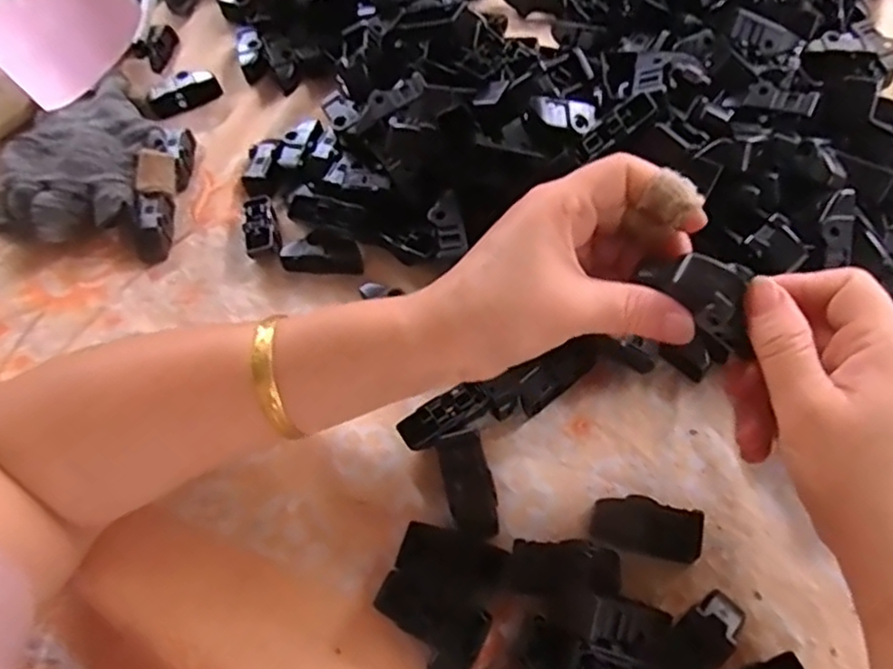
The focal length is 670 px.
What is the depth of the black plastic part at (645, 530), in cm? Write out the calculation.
Edge pixels: (591, 514), (702, 539)
Actual span ~ 5.4 cm
Apparent span = sqrt((702 - 591)**2 + (539 - 514)**2) = 114 px
Depth = focal length * actual span / apparent span = 670 * 5.4 / 114 = 31.7 cm
